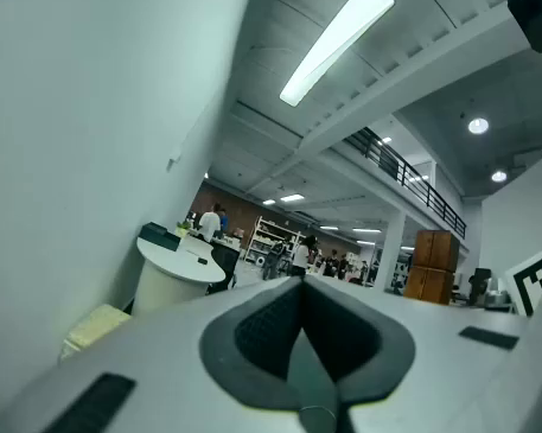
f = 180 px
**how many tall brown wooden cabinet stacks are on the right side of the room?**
there's one brown wooden cabinet stack.

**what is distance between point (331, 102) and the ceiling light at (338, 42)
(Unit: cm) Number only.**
94.3

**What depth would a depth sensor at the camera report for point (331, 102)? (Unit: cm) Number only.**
159.3

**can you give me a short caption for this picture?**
a tilted wide-angle view of a busy indoor workspace with people in the background and a dark gripper up front.

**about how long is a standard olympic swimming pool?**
an olympic swimming pool is 50 meters long.

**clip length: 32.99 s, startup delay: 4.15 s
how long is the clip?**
the clip is 32.99 s long.

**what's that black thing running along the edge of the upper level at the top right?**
it's a black railing.

